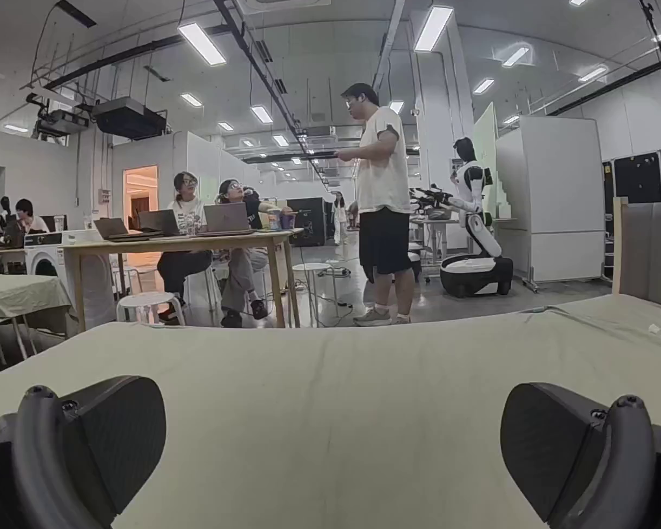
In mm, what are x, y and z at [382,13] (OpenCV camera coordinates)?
(997, -4832, 4570)

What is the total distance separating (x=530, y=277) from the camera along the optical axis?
273.3 cm

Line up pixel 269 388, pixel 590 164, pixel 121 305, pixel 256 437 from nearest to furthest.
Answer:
pixel 256 437 < pixel 269 388 < pixel 121 305 < pixel 590 164

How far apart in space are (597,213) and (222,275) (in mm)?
3920

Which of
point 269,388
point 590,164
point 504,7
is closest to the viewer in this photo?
point 269,388

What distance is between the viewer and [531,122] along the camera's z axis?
2439 millimetres

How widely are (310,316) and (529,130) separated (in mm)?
2778

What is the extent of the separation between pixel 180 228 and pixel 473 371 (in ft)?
6.956

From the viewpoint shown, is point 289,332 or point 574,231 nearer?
point 289,332

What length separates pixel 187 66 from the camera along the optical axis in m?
5.790

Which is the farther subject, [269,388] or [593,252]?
[593,252]

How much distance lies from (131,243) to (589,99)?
361.19 inches

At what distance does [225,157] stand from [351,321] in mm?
6896

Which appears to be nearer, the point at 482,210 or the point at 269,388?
the point at 269,388

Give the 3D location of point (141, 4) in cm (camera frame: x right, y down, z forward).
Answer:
(-310.9, -410.2, 311.5)

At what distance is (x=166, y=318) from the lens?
2.318m

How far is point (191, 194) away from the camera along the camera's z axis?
256.2cm

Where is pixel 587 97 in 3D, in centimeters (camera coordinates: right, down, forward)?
(631.6, -391.8, 498.6)

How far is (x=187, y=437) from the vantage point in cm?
42.0

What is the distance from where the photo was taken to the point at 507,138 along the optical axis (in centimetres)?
291.1

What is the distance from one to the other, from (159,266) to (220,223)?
0.760 meters

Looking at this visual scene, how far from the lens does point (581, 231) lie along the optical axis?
2.508 meters

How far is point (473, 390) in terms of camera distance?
0.520m
